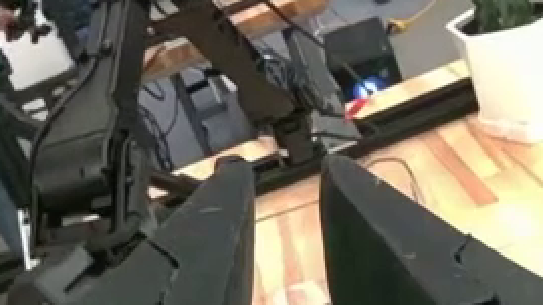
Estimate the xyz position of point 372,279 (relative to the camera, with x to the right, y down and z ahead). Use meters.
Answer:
(0.012, 0.015, 0.084)

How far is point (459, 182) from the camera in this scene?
0.76m

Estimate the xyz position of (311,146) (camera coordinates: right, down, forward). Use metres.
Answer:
(0.053, -0.010, 0.899)

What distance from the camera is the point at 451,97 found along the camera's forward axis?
0.92 meters

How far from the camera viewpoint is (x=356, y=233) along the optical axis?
8.8 cm

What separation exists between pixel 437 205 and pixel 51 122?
17.08 inches

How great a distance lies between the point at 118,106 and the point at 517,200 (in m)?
0.43

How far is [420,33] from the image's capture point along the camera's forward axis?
3.54 m

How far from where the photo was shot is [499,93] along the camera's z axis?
763mm

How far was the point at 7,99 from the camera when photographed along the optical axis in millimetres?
840

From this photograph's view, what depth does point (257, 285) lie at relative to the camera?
28.82 inches

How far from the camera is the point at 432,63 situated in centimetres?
315.0

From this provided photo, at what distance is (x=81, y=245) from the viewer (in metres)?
0.43

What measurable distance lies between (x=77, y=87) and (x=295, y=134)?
43.5 centimetres

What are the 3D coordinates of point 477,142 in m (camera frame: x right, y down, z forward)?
(0.249, -0.014, 0.816)

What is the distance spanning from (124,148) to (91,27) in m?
0.14

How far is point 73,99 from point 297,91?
0.42 meters

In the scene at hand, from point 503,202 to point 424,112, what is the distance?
0.24 meters
